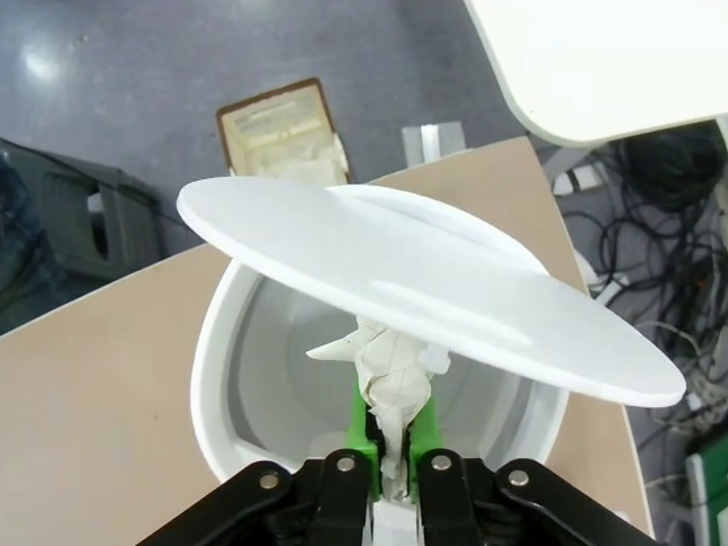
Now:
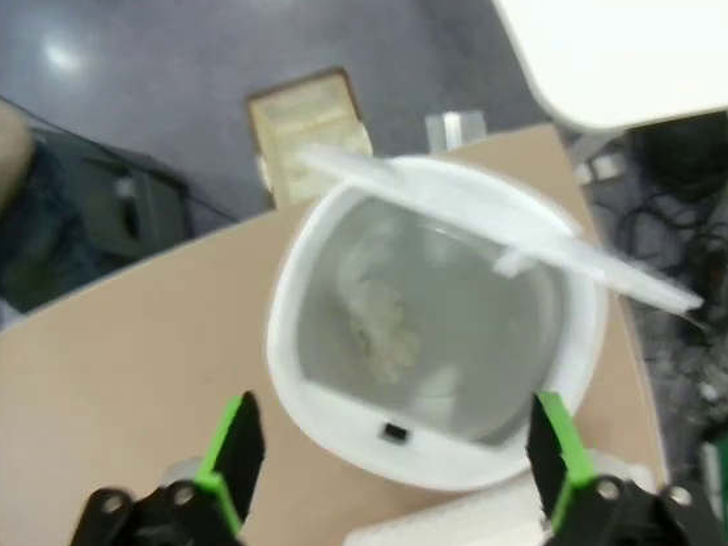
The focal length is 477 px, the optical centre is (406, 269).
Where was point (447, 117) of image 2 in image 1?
[424, 129]
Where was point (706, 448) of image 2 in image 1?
[692, 459]
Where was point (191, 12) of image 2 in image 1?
[167, 22]
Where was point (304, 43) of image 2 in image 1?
[279, 54]
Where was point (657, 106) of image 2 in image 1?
[641, 117]
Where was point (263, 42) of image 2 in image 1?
[238, 53]
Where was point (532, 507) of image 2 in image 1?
out of view
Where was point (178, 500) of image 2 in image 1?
on the gripper
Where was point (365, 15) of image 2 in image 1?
[342, 24]
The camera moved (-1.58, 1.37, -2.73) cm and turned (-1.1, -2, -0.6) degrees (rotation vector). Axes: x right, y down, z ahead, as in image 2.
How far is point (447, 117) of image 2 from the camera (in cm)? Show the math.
Same point in image 1: (424, 129)
Lens distortion: small
Corrected for the turn = (424, 129) rotated by (1.1, 2, 0.6) degrees = (442, 119)
Shift in x = 442 - 447 = -5 px, too small to triangulate
Estimated depth ≈ 123.7 cm
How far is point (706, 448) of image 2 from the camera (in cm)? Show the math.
Same point in image 1: (692, 459)
Lens distortion: too large to triangulate
Estimated depth ≈ 101.5 cm
